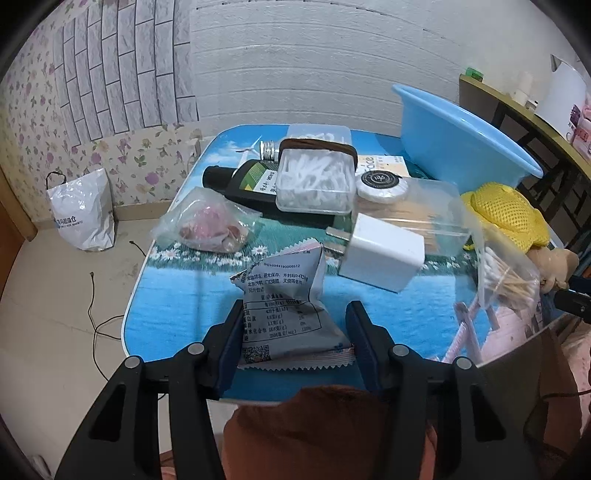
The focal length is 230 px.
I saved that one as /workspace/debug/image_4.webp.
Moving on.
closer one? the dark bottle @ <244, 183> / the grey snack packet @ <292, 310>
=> The grey snack packet
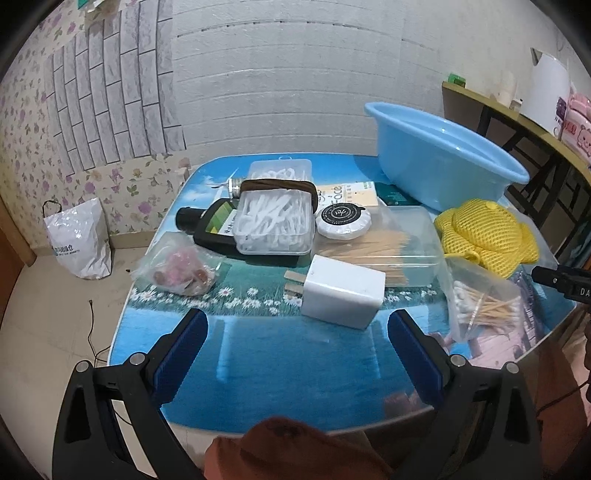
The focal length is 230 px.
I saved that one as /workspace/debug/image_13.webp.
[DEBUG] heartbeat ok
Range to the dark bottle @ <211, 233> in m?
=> Approx. 0.17 m
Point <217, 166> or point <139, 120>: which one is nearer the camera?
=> Point <217, 166>
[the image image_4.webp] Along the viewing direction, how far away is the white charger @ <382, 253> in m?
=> Approx. 0.12 m
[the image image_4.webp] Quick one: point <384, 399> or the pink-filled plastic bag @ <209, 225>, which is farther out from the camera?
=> The pink-filled plastic bag @ <209, 225>
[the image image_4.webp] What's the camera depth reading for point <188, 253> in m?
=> Approx. 0.15 m
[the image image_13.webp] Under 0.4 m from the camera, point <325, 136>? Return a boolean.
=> False
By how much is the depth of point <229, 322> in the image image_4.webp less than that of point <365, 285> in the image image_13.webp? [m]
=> 0.03 m
